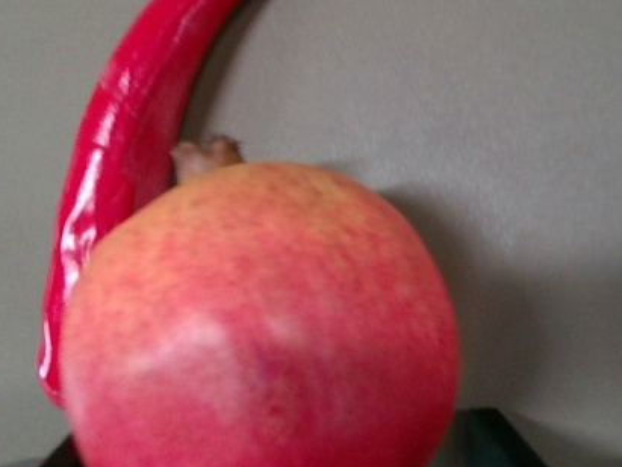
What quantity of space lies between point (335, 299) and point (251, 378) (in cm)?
1.9

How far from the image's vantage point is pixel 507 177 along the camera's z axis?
0.14 meters

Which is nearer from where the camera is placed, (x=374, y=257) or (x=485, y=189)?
(x=374, y=257)

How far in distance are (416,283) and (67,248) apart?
0.308 feet

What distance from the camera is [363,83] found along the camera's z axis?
16.0 centimetres

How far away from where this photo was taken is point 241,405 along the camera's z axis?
97mm

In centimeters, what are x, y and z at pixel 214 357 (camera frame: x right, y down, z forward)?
(-1.5, 2.0, 9.7)

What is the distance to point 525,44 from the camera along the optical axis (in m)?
0.14

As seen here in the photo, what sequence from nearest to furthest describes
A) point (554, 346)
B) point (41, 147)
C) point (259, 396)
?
1. point (259, 396)
2. point (554, 346)
3. point (41, 147)

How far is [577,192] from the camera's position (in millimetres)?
135

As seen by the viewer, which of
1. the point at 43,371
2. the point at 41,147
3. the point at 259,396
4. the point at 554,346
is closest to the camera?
the point at 259,396

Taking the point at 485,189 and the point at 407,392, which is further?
the point at 485,189

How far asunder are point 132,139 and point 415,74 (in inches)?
3.03

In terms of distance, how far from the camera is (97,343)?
10.4 centimetres

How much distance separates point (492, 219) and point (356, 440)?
69mm

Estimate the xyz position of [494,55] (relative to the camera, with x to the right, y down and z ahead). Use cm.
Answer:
(4.7, -4.6, 14.5)

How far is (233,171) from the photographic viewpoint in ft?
0.38

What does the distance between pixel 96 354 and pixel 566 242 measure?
10.4 centimetres

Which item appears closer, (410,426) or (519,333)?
(410,426)

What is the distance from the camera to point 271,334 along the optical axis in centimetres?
9.7

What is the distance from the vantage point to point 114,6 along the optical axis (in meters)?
0.20

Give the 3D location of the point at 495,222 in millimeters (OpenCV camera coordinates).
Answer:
(46, -3, 144)
